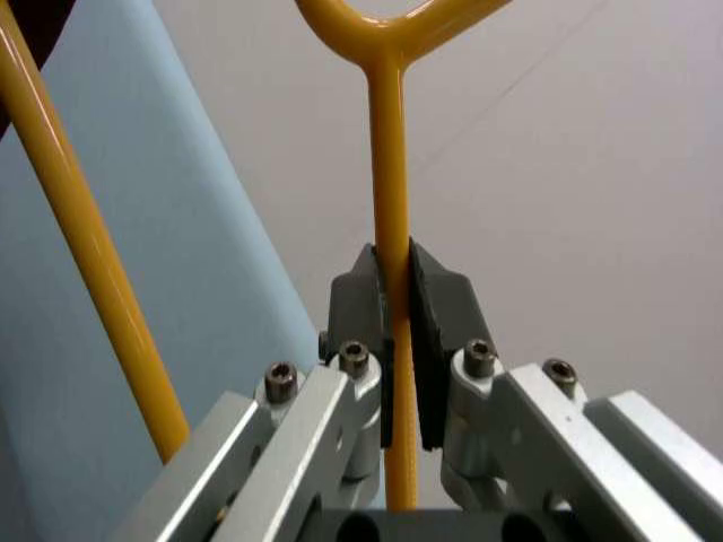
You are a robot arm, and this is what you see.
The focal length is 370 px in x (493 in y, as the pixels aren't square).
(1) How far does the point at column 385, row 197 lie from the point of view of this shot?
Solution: 11.8 cm
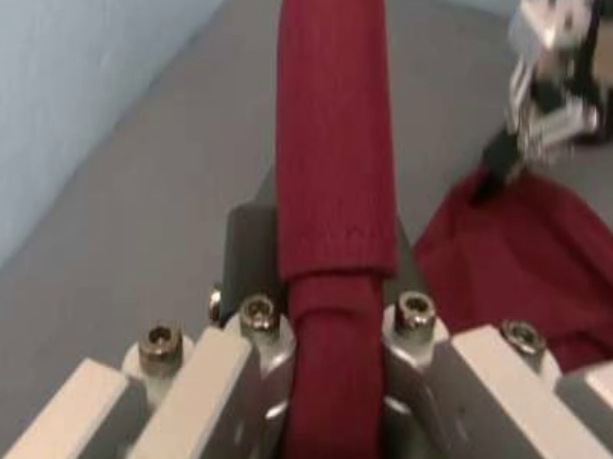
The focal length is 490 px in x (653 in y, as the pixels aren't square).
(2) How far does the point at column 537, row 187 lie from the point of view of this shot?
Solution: 52.2 cm
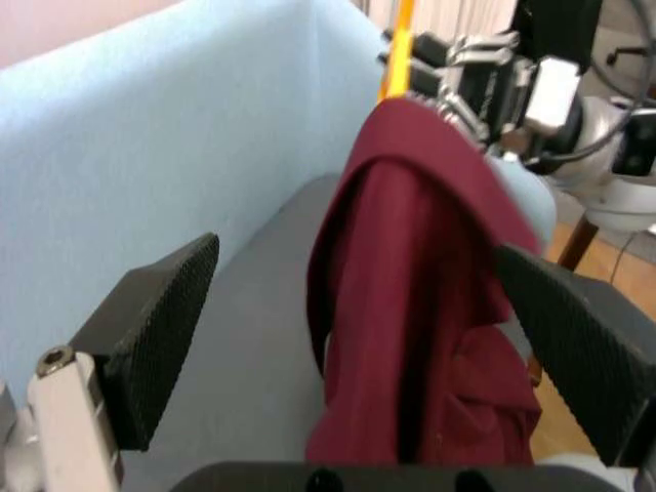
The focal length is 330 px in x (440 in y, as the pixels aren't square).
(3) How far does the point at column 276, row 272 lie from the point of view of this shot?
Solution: 72.7 cm
